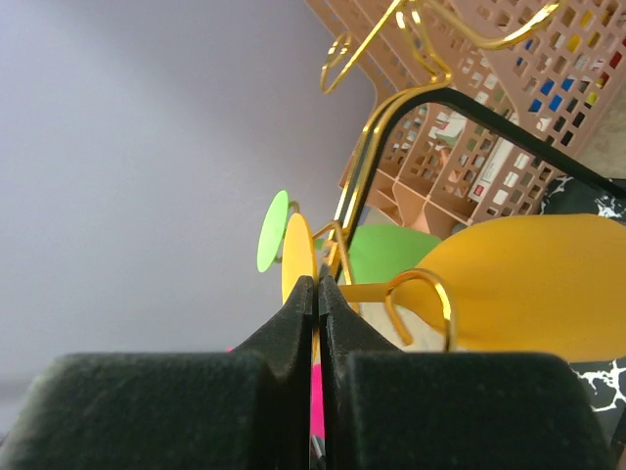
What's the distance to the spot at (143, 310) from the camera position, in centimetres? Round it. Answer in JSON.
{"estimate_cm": 74}
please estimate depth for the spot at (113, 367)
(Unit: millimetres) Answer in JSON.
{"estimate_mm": 34}
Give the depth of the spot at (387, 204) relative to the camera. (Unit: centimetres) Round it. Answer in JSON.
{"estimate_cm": 64}
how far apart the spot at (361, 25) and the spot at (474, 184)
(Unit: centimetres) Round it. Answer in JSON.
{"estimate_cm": 26}
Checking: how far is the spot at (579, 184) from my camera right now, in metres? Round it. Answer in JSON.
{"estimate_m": 0.38}
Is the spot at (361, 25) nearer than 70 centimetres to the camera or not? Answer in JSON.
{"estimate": true}
